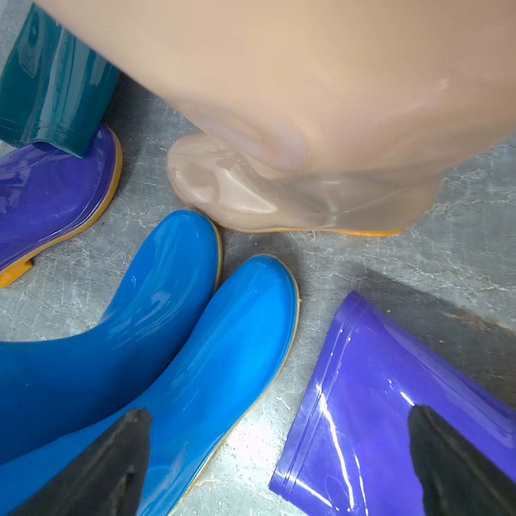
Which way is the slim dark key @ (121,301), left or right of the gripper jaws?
I don't see any slim dark key in this image.
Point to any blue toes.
(216,312)
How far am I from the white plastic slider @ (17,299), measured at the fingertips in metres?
I'd need a view that shows the white plastic slider, and this one doesn't.
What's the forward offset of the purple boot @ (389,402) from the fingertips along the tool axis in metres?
0.078 metres
